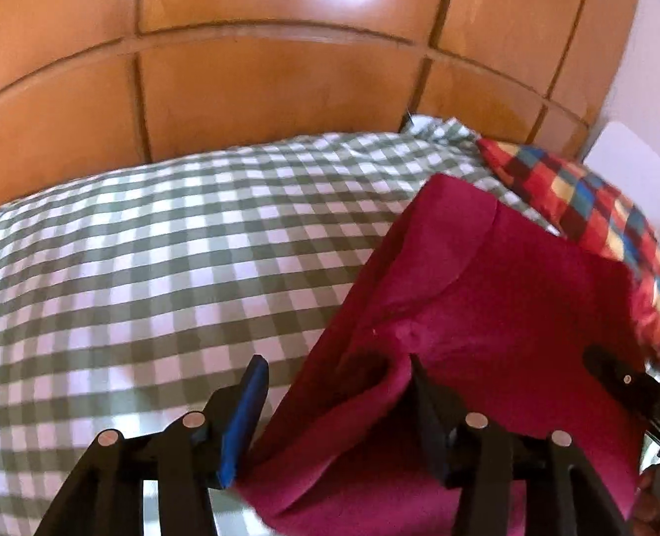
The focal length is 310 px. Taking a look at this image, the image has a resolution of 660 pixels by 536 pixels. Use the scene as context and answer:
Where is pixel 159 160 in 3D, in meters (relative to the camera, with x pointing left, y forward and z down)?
(0.214, 0.326, -0.139)

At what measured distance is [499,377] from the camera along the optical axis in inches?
4.76

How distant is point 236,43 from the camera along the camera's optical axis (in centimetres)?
26.4

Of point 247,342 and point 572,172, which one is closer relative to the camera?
point 247,342

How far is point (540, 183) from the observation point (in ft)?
1.049

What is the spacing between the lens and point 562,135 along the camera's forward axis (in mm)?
582

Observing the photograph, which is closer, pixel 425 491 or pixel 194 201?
pixel 425 491

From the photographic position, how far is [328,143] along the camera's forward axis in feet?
1.081

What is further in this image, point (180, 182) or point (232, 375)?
point (180, 182)

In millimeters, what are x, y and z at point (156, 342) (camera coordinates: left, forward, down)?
(99, 151, 41)

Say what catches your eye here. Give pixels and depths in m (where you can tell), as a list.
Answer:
- checked bed (109, 277): 0.172 m
- colorful pillow (594, 204)

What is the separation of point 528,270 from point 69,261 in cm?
32.2

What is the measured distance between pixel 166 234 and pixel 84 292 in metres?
0.077

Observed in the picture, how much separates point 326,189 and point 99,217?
20.6 centimetres

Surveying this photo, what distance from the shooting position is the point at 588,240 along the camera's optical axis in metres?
0.265

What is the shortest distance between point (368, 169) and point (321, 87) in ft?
0.488

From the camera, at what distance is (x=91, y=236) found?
0.191 metres

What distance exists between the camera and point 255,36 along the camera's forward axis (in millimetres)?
267
